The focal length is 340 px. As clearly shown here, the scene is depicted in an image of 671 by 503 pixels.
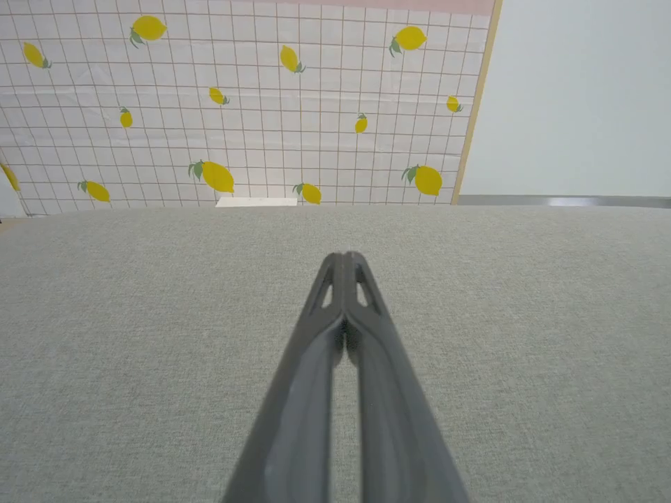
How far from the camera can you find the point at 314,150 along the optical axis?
0.927m

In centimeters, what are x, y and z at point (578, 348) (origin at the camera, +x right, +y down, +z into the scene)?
(19.2, 7.7, 27.3)

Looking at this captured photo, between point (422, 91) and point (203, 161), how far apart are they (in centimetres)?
60.6

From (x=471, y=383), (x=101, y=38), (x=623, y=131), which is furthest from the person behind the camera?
(x=623, y=131)

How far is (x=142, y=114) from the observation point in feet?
2.780

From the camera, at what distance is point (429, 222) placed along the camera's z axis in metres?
0.438

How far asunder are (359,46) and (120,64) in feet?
1.856

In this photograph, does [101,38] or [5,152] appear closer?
[101,38]

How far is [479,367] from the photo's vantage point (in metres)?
0.258

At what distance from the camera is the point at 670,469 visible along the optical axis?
202 millimetres

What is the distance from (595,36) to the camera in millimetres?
930

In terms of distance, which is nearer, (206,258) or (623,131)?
(206,258)

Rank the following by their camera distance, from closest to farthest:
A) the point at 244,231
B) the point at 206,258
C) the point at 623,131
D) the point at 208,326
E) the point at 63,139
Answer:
1. the point at 208,326
2. the point at 206,258
3. the point at 244,231
4. the point at 63,139
5. the point at 623,131

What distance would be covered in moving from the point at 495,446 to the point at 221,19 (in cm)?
90.3

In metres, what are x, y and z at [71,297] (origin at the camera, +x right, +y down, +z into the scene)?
(-0.244, 0.043, 0.311)

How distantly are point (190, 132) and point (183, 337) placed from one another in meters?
0.761

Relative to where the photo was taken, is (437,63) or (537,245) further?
(437,63)

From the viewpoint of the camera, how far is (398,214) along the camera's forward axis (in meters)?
0.455

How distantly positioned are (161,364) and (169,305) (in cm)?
6.4

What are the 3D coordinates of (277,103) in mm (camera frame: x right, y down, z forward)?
(-147, -374, 853)

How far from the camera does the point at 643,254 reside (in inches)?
15.40

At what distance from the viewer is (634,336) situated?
0.284 meters

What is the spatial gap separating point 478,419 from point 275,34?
0.845 metres
